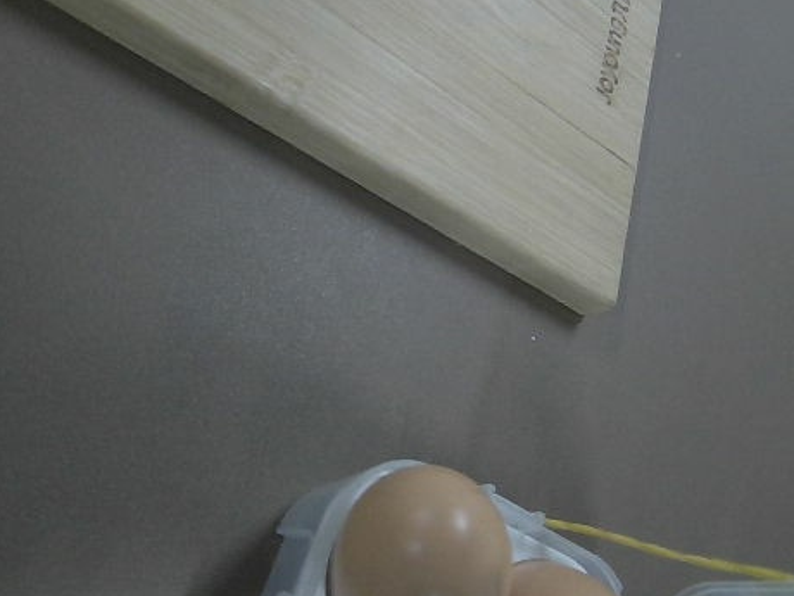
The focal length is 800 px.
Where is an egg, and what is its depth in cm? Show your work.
Pixel: (422, 555)
Edge pixels: (328, 569), (511, 569)
Size in the image = 511 − 328 = 183 px
Physical size ≈ 4.2 cm
Distance = focal length × physical size / size in the image = 800 × 4.2 / 183 = 18.4 cm
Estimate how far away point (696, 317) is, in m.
0.349
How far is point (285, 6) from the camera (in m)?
0.249
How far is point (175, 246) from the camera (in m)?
0.225
